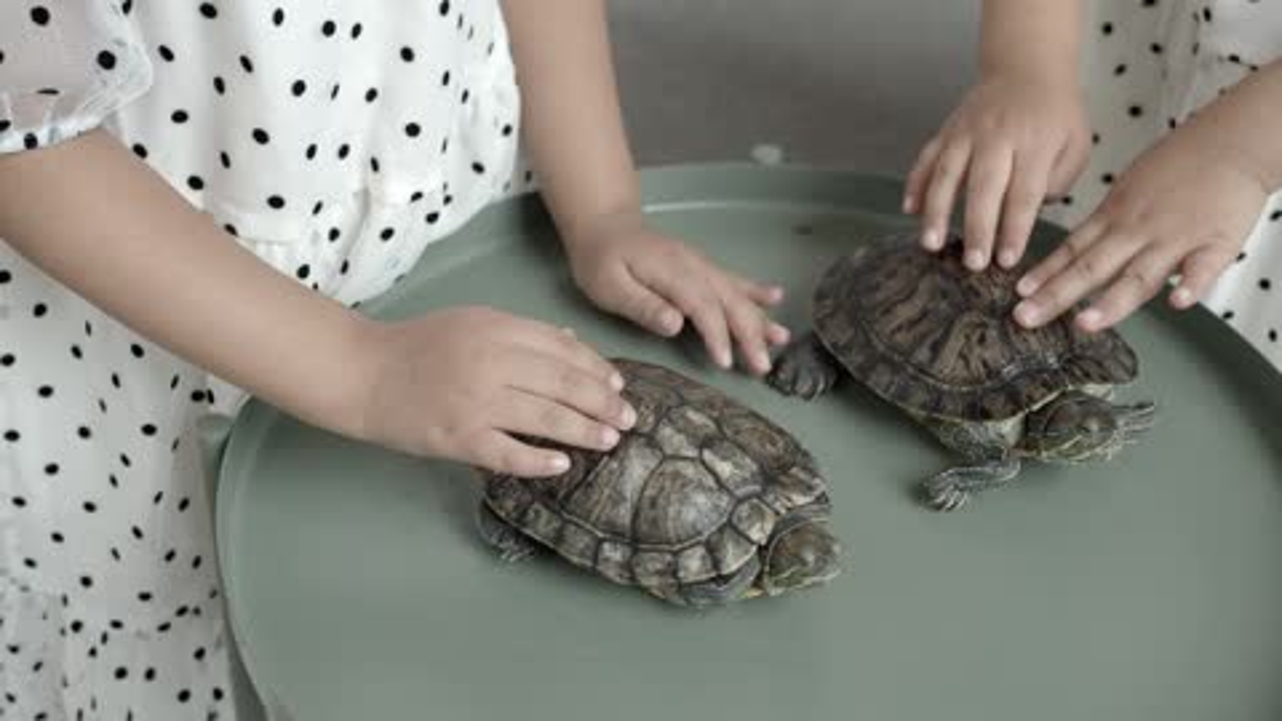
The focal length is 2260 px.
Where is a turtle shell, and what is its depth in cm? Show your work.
Location: (669, 487)
Edge pixels: (503, 519), (813, 460)
Apparent span = √((813 − 503)² + (519 − 460)²) = 316 px
True span ≈ 13.1 cm
Depth = focal length × true span ÷ apparent span = 2260 × 13.1 ÷ 316 = 93.7 cm
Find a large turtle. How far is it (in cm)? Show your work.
Location: (965, 364)
Edge pixels: (815, 300), (1136, 436)
Apparent span = √((1136 − 815)² + (436 − 300)²) = 349 px
True span ≈ 15.4 cm
Depth = focal length × true span ÷ apparent span = 2260 × 15.4 ÷ 349 = 99.7 cm
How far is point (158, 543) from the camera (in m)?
1.134
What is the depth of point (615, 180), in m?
1.102
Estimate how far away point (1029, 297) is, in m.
1.016
